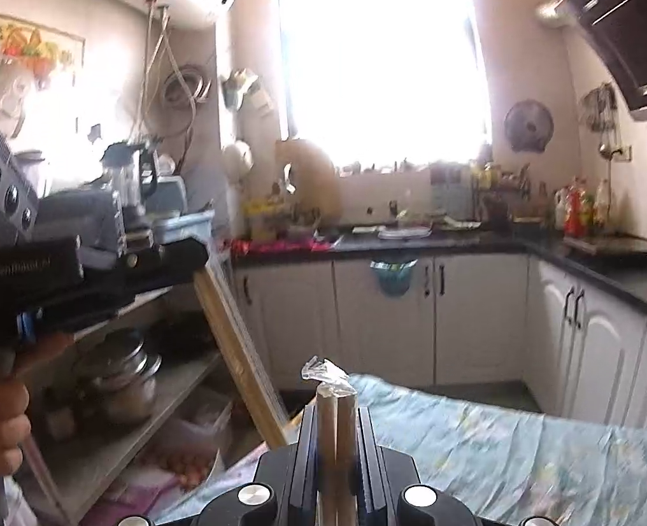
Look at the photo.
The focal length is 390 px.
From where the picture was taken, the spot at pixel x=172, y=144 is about 1752 millimeters away.
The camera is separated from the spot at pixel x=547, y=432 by 530 millimeters.
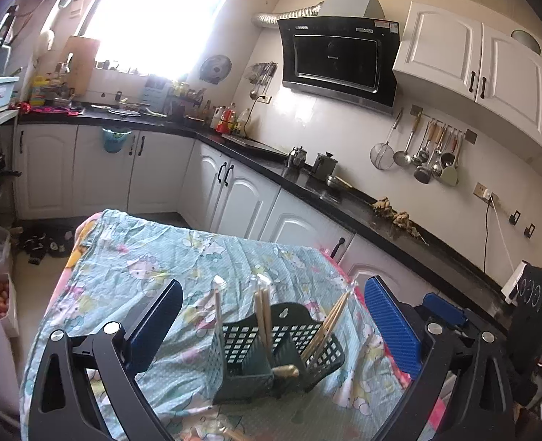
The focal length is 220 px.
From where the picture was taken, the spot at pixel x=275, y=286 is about 542 millimeters away.
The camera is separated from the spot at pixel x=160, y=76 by 1396 millimeters.
